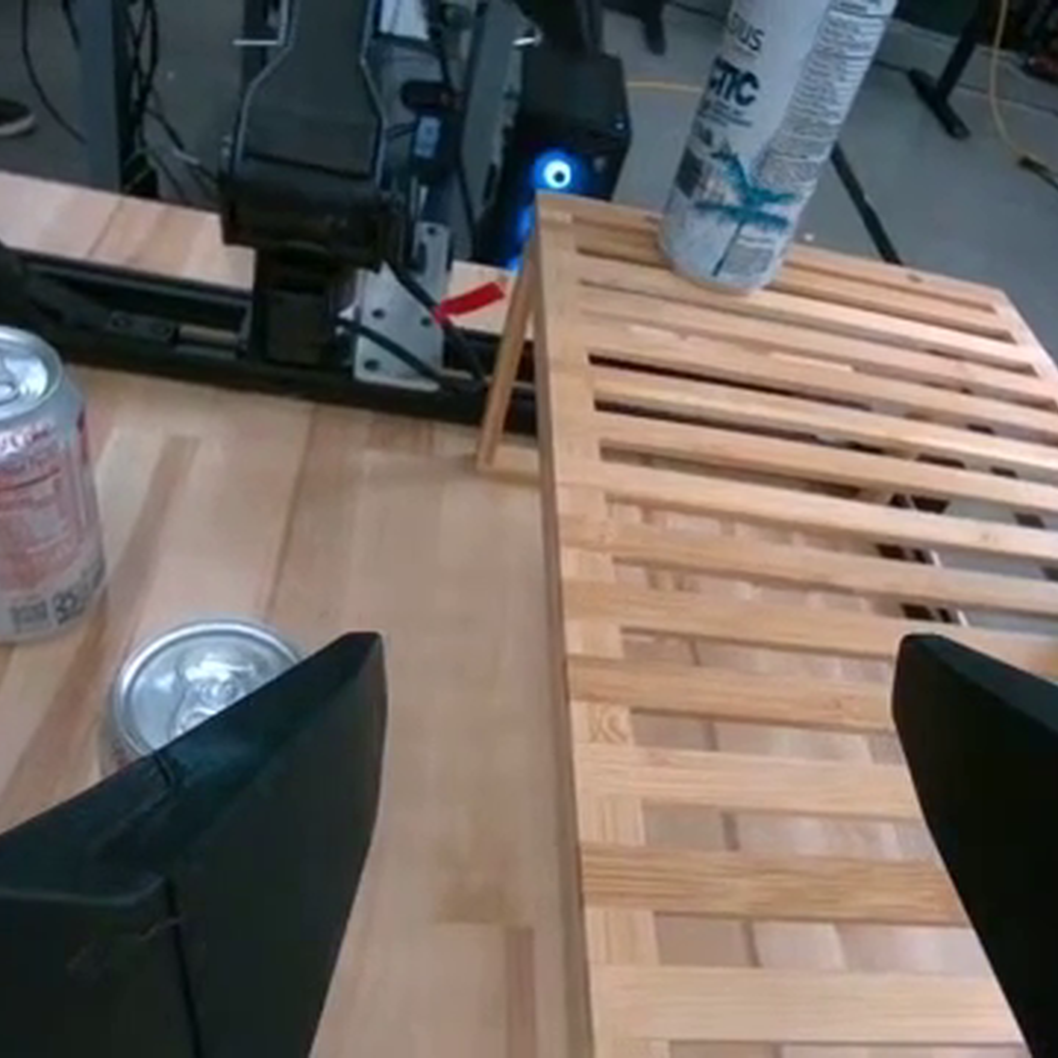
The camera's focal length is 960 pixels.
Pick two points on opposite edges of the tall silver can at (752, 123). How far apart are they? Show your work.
True span ≈ 5.5 cm
Edge pixels: (704, 103), (829, 155)
Span in pixels = √((829 - 704)² + (155 - 103)²) = 135 px
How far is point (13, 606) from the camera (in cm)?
38.0
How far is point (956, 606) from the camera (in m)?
0.31
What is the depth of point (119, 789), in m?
0.07
